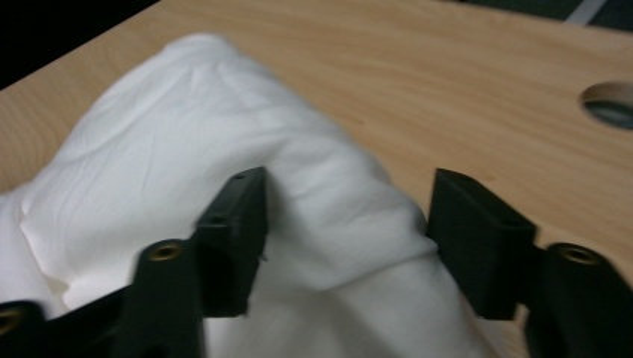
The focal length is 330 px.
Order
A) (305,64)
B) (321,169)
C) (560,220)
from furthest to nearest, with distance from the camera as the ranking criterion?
(305,64) → (560,220) → (321,169)

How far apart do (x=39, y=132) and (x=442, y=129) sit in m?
0.378

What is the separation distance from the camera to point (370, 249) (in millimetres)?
95

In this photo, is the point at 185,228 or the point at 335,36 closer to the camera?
the point at 185,228

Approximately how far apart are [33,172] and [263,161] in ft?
0.932

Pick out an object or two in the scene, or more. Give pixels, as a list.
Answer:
- pillow (185, 149)

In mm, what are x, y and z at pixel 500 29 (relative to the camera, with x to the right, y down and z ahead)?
(168, -136, 292)

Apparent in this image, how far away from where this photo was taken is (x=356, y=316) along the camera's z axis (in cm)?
9.2

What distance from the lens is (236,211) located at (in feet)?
0.246

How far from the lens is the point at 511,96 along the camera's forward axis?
24.1cm

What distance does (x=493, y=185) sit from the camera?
7.80 inches

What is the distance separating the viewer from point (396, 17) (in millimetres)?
335

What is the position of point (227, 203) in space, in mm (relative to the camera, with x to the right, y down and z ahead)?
(-21, 6, 79)

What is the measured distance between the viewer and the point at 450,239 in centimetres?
8.6

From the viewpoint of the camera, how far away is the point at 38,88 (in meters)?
0.377

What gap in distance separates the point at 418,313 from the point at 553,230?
0.439 feet

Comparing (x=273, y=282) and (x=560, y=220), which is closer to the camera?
(x=273, y=282)

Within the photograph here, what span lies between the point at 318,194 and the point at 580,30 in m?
0.307
